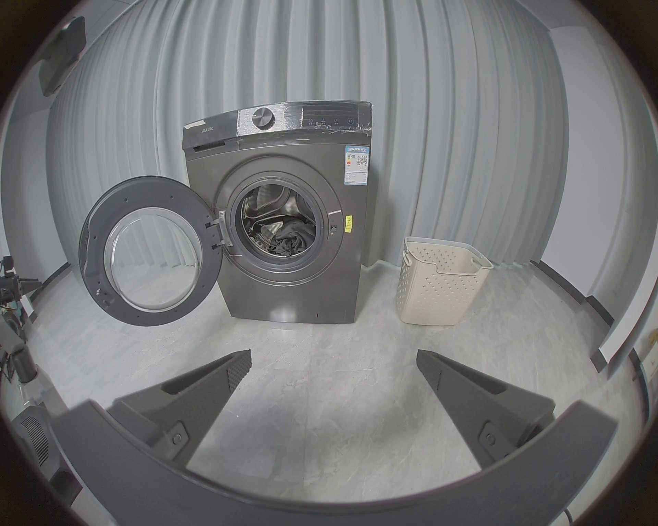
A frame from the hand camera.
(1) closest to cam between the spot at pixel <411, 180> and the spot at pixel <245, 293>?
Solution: The spot at pixel <245, 293>
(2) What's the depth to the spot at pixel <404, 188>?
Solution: 0.997 metres
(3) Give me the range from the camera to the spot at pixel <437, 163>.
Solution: 0.894 metres
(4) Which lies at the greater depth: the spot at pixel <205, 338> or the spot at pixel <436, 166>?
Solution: The spot at pixel <436, 166>
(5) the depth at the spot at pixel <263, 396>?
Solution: 0.501 metres
